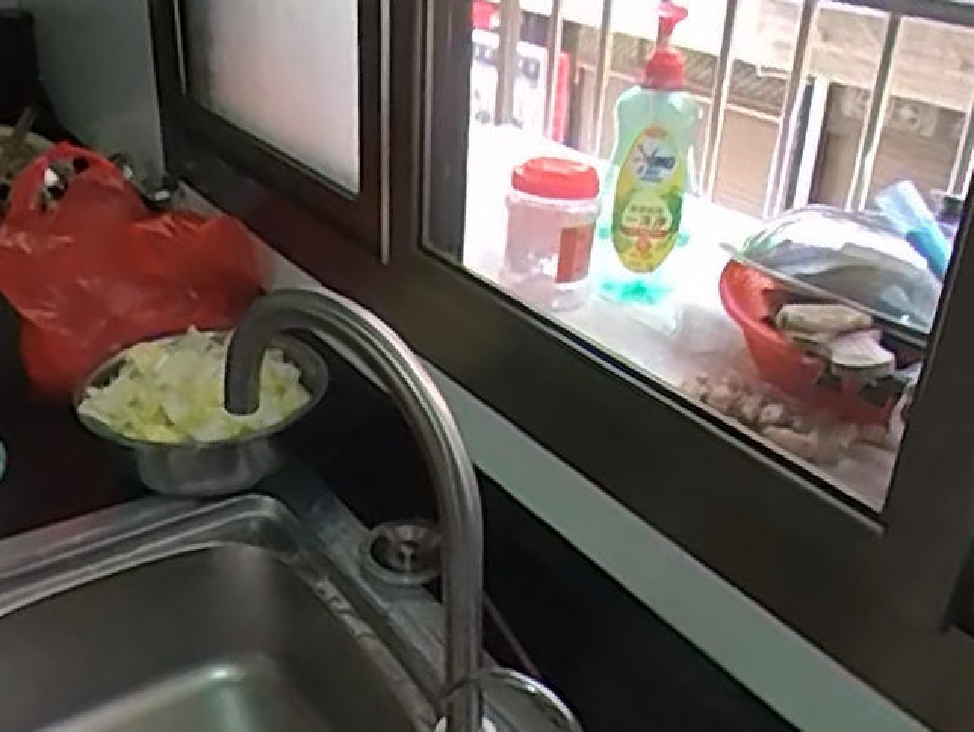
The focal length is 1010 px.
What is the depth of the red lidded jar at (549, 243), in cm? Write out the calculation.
Endpoints: (561, 157), (541, 307)
True span: about 14.0 cm
Span in pixels = sqrt((561 - 541)^2 + (307 - 157)^2) = 151 px
Distance = focal length * true span / span in pixels = 1010 * 14.0 / 151 = 93.6 cm
